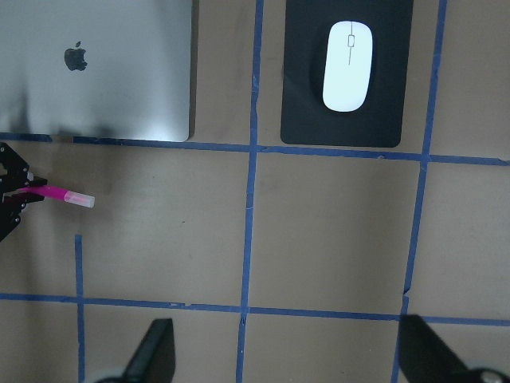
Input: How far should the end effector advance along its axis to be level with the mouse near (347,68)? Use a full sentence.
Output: The along-axis distance from the fingertips to the mouse near (347,68) works out to 336 mm.
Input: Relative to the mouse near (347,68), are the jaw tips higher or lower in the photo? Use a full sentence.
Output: The jaw tips are lower in the photo.
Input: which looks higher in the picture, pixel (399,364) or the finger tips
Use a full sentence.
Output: The finger tips are higher in the picture.
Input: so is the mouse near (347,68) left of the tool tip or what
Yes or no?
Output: No
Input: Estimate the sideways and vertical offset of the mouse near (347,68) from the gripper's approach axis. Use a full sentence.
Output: In the end effector's frame, pointing the fingers straight at the mouse near (347,68) calls for a shift of 103 mm right and 179 mm up.
